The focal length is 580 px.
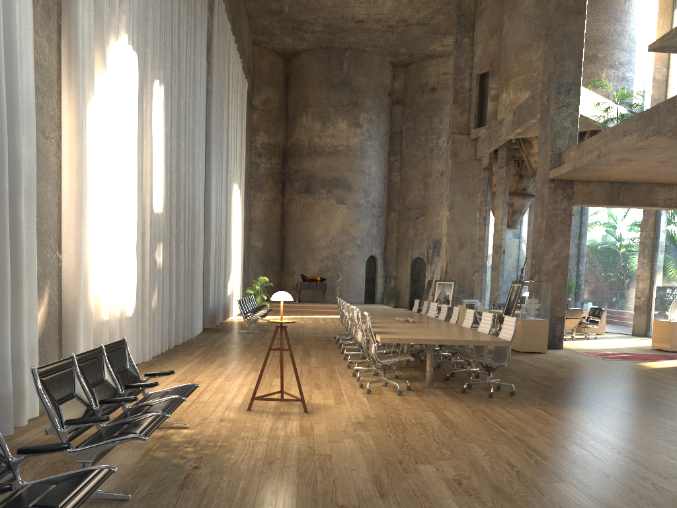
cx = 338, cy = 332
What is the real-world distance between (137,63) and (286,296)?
14.3 feet

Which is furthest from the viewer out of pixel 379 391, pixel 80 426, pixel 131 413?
pixel 379 391

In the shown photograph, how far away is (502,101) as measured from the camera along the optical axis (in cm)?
1746

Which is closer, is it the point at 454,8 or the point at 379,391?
the point at 379,391

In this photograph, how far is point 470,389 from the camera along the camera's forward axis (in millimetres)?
7956

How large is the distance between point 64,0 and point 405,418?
557 centimetres

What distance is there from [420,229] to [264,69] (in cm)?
999

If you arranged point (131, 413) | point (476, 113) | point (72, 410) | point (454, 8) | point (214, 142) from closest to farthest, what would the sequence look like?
point (72, 410) < point (131, 413) < point (214, 142) < point (476, 113) < point (454, 8)

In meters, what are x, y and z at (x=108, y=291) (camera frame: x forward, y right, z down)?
(7.06, -2.80, -0.50)

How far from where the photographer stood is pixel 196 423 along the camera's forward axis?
5.63 m

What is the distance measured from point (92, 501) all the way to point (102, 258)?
3.90 meters

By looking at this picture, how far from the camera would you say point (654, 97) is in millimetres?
17445

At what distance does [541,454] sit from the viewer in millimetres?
4992

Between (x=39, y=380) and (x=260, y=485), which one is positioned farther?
(x=260, y=485)

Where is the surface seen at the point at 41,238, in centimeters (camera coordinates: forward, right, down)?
(568, -290, -92)

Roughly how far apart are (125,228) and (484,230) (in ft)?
52.0

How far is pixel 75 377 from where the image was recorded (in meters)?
4.10

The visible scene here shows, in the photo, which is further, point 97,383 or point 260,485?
point 97,383

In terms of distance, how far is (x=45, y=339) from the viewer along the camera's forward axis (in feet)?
19.1

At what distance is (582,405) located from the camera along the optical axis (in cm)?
714

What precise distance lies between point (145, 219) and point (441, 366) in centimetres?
537

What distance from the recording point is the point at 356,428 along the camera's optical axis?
5644 mm

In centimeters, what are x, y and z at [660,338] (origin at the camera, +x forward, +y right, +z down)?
(1397, 775, 14)
